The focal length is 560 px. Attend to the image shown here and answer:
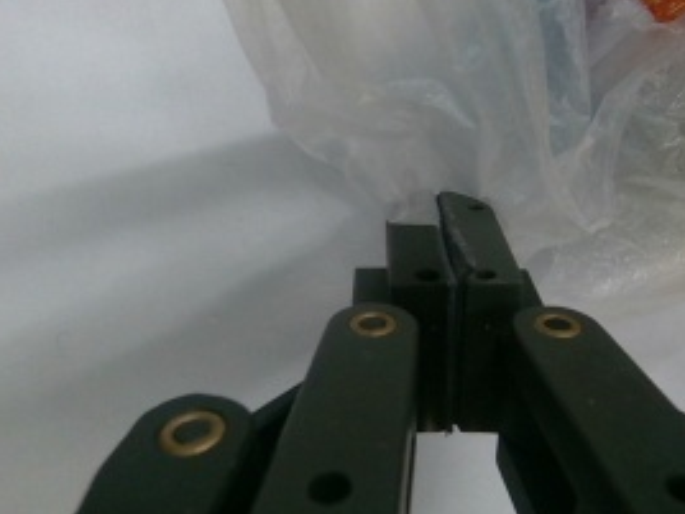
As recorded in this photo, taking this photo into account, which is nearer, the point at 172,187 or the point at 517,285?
the point at 517,285

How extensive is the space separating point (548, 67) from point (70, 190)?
112 mm

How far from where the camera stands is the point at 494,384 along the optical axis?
8.6 cm

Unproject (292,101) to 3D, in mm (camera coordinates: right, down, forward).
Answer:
(-12, -40, 145)

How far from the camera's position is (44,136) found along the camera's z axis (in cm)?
13.6

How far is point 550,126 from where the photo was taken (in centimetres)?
12.3

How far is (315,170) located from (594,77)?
0.073 metres

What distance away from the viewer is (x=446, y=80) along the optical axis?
126mm

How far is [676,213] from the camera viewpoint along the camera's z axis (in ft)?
0.451

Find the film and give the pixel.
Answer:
(622, 101)

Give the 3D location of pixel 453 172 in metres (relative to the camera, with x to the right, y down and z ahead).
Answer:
(0.026, -0.019, 0.126)

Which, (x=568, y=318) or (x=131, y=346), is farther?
(x=131, y=346)

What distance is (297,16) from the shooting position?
0.458 ft

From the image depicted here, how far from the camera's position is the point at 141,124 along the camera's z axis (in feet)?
0.467

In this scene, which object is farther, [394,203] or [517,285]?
[394,203]

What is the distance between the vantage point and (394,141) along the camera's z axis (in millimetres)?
133

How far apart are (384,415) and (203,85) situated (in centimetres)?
11.8

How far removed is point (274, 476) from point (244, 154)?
0.104 meters
